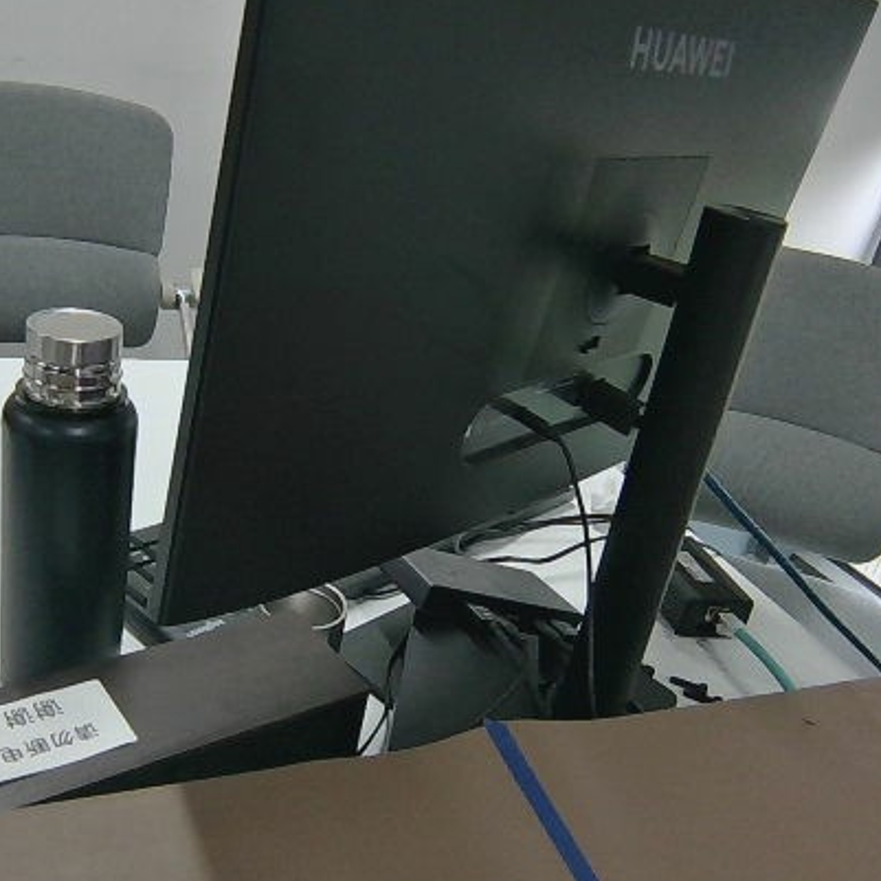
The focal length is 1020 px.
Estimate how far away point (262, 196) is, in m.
0.36
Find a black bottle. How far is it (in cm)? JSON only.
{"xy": [69, 416], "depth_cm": 51.7}
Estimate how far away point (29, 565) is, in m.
0.55
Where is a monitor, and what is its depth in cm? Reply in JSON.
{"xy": [464, 130], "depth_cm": 41.5}
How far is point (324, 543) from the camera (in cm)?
49.8
